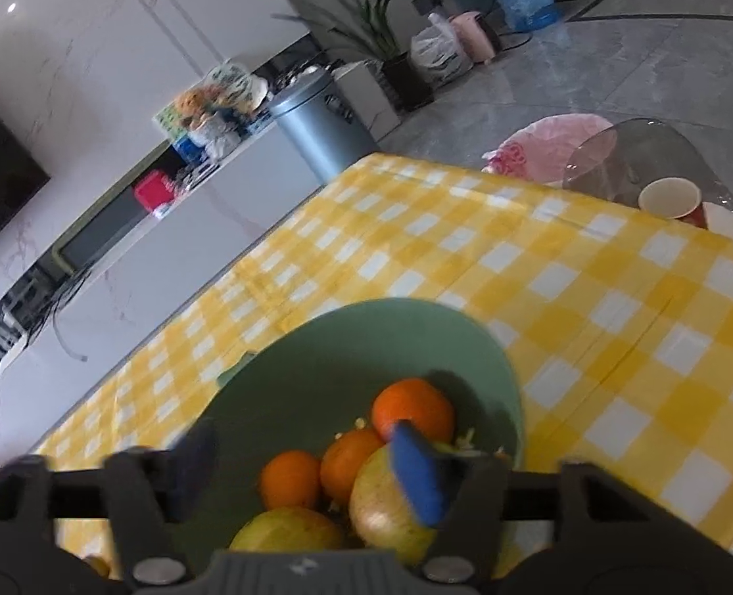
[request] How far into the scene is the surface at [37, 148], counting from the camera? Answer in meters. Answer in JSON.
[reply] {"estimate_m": 1.527}
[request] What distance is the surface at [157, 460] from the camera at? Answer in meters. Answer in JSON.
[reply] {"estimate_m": 0.088}
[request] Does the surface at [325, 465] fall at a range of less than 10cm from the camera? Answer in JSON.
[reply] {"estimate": false}
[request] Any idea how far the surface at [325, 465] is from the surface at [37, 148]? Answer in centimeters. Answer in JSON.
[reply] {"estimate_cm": 188.2}
